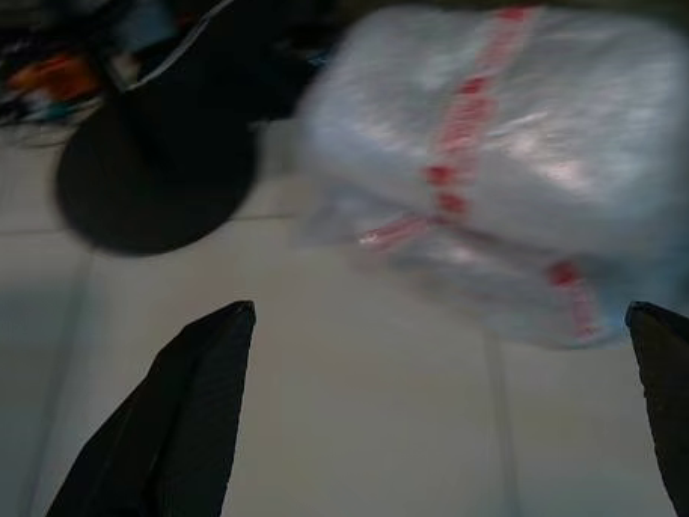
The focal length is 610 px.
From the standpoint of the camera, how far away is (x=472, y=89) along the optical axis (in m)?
0.657

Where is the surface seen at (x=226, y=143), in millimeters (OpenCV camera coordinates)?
(-192, -189, 1013)

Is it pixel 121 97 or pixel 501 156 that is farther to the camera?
pixel 121 97

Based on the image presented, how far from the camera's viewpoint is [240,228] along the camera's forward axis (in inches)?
37.64

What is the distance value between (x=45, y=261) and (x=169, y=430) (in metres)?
0.989

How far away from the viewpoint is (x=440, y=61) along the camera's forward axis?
27.22 inches

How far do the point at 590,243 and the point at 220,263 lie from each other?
54.0 centimetres

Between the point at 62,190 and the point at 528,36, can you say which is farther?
the point at 62,190

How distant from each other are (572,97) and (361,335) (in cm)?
42.7

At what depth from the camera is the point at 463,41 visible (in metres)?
0.689

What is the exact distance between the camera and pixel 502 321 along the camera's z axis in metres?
0.826

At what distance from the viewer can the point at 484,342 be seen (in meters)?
0.832

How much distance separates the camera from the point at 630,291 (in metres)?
0.770

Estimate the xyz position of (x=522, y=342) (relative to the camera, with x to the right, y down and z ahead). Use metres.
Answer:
(0.244, 0.115, 0.827)

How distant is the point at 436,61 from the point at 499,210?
7.62 inches

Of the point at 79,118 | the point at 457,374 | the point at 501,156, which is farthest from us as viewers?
the point at 79,118

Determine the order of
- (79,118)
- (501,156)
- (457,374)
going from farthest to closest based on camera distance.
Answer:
(79,118)
(457,374)
(501,156)

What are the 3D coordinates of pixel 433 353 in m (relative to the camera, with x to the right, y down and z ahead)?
(0.122, 0.129, 0.834)

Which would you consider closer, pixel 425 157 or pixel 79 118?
pixel 425 157

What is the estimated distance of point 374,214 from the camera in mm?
809

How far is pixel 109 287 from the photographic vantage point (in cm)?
93.1

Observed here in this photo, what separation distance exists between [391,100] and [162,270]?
1.476 ft

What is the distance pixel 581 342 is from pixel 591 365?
3.3cm
